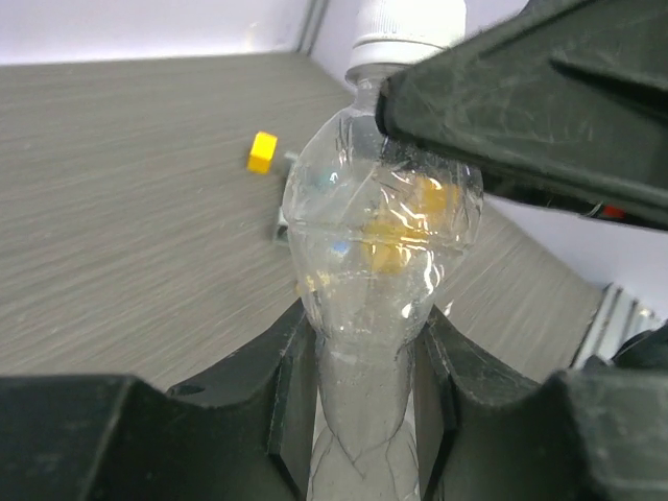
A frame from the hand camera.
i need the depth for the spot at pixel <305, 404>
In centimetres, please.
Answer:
11.2cm or so.
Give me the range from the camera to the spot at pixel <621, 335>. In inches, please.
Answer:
Roughly 24.1in.
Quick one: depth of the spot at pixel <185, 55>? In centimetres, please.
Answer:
74.3cm from the camera.
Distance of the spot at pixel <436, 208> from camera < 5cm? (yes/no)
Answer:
no
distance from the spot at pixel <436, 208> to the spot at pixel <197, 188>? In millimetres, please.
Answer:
Approximately 454mm.
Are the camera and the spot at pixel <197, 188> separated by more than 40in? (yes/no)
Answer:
no
